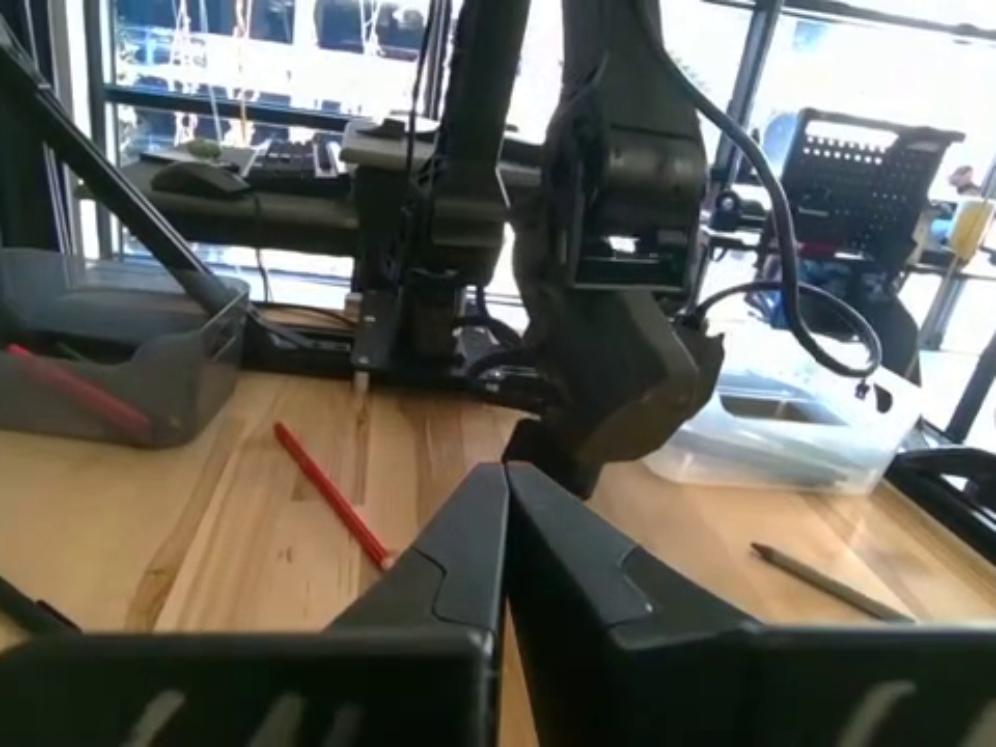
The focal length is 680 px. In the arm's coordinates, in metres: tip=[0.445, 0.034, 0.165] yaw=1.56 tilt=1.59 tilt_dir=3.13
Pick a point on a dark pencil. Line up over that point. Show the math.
Dark pencil: pixel (772, 557)
Going straight down, the gripper lands: below the image
Offset right in the image: about 0.210 m
Offset up in the image: about 0.247 m
Image right, in the arm's axes = (cos(yaw), sin(yaw)) = (cos(1.56), sin(1.56)) = (0.011, 1.000)
Image up, in the arm's axes = (-sin(yaw), cos(yaw)) = (-1.000, 0.011)
Move = offset right * image right + offset up * image up = 0.210 * (0.011, 1.000) + 0.247 * (-1.000, 0.011) = (-0.245, 0.213) m
Goal = tip + move = (0.445, 0.034) + (-0.245, 0.213) = (0.200, 0.247) m
Distance to move = sqrt((-0.245)^2 + 0.213^2) = 0.325 m
Already lined up (within 0.02 m)? 0.325 >= 0.02, so no
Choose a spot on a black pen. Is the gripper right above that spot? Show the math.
Black pen: pixel (40, 619)
Going straight down, the gripper lands: below the image
Offset right in the image: about -0.161 m
Offset up in the image: about 0.133 m
Image right, in the arm's axes = (cos(yaw), sin(yaw)) = (cos(1.56), sin(1.56)) = (0.011, 1.000)
Image up, in the arm's axes = (-sin(yaw), cos(yaw)) = (-1.000, 0.011)
Move = offset right * image right + offset up * image up = -0.161 * (0.011, 1.000) + 0.133 * (-1.000, 0.011) = (-0.135, -0.160) m
Goal = tip + move = (0.445, 0.034) + (-0.135, -0.160) = (0.310, -0.126) m
Distance to move = sqrt((-0.135)^2 + (-0.160)^2) = 0.209 m
Lined up (within 0.02 m)? 0.209 >= 0.02, so no
